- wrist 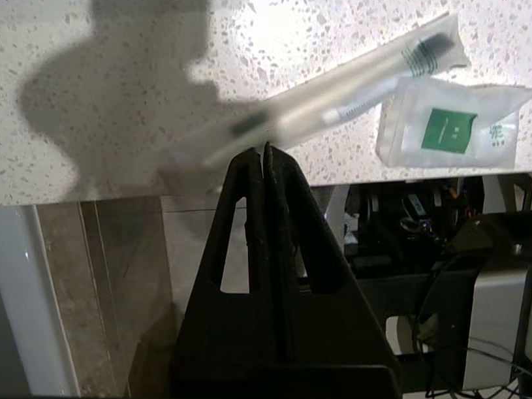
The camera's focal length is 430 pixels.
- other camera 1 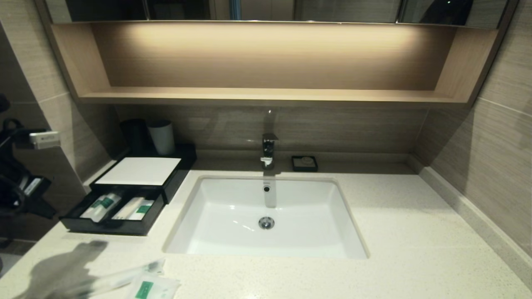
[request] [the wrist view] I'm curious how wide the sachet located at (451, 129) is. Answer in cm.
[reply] 5.3
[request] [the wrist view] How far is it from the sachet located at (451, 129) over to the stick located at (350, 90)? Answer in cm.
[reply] 6.8
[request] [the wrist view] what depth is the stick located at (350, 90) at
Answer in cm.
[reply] 28.3
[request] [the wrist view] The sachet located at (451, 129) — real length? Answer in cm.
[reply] 8.8
